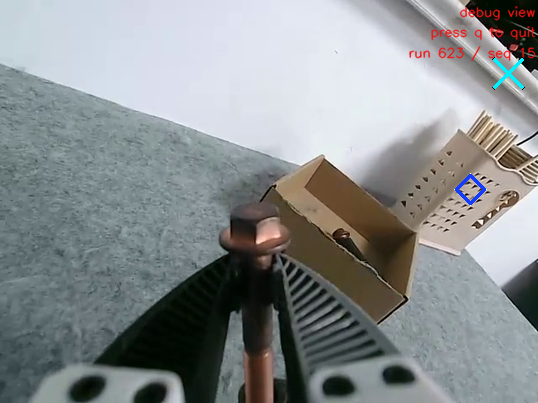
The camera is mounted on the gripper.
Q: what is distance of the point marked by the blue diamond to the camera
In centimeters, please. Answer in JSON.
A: {"result_cm": 50.6}
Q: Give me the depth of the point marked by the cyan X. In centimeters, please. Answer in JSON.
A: {"result_cm": 48.6}
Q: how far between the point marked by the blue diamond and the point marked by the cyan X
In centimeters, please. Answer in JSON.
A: {"result_cm": 15.4}
